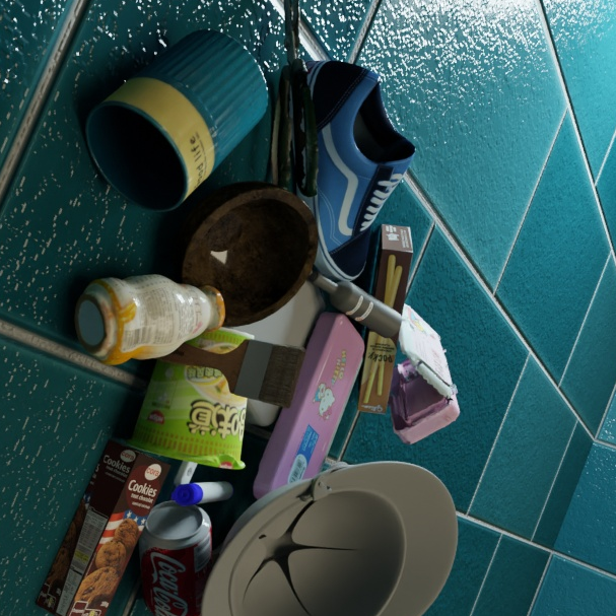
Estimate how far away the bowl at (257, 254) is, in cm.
74.9
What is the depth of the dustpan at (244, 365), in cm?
86.4
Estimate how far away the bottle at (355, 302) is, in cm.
93.6
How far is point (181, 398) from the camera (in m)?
0.707
